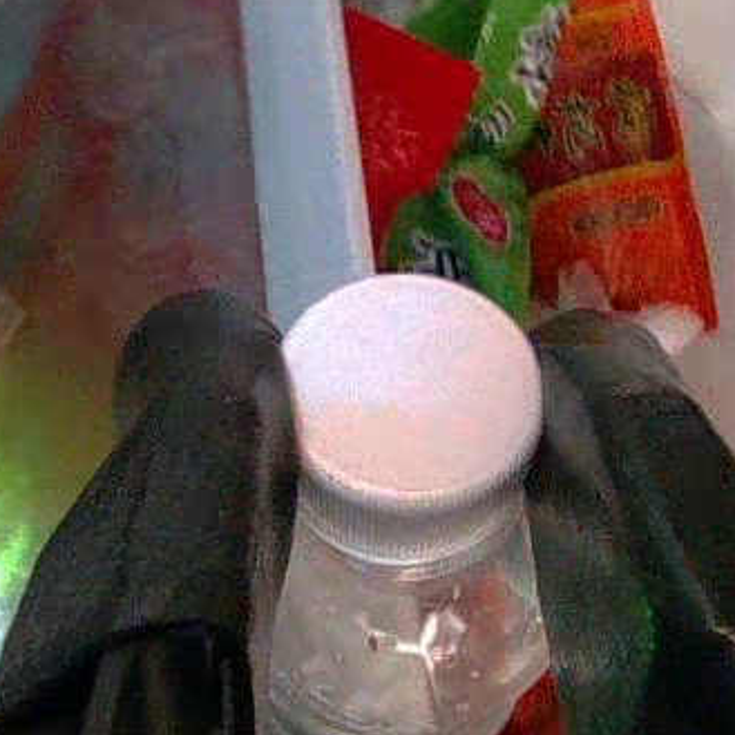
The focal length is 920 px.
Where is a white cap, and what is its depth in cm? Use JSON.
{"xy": [412, 371], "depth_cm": 9.1}
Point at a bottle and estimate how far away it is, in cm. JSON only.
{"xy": [407, 635], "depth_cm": 11.4}
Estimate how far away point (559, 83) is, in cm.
42.0
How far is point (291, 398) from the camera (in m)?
0.089
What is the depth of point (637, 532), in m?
0.065
